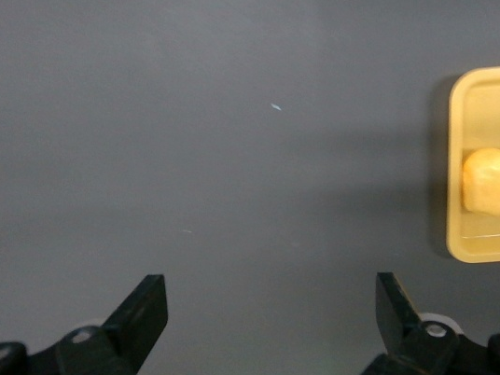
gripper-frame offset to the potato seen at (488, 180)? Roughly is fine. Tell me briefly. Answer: That's 25 cm to the right, 1 cm up and 28 cm forward.
